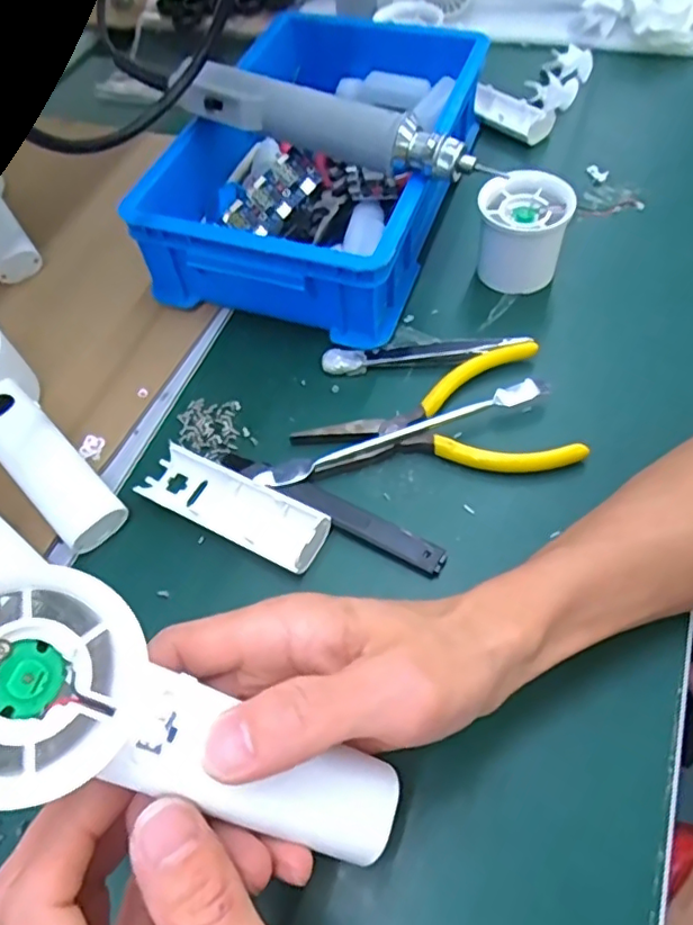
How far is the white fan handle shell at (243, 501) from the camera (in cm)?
33.7
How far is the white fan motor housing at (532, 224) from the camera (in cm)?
41.0
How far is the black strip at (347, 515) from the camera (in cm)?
33.6
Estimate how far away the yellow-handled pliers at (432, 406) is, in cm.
35.5
